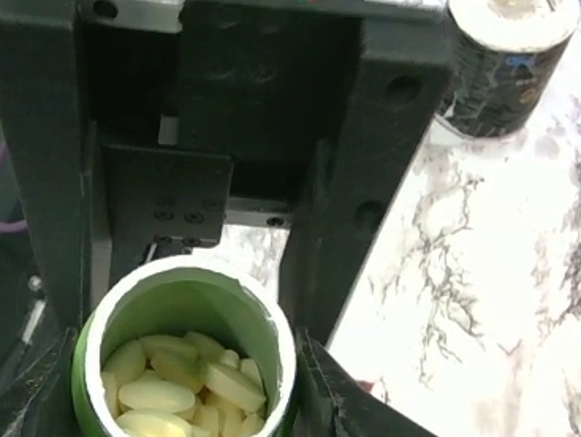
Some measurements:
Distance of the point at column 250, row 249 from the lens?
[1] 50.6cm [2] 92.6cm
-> 1
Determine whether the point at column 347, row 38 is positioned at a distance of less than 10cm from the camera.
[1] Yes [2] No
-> 2
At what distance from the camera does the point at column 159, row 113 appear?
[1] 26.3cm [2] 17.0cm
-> 2
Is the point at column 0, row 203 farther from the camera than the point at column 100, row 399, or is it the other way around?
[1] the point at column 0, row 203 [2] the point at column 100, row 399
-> 1
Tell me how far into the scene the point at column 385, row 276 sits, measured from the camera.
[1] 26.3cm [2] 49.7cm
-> 2
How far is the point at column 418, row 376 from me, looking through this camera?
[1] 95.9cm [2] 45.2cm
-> 2
